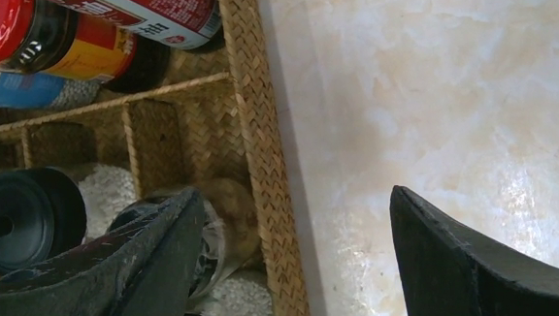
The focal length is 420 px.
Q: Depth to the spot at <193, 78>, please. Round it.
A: 0.33 m
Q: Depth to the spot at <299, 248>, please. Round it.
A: 0.31 m
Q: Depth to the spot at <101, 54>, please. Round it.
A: 0.27 m
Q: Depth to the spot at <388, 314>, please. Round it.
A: 0.29 m
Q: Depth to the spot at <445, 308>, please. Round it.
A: 0.09 m
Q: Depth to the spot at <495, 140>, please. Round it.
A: 0.27 m
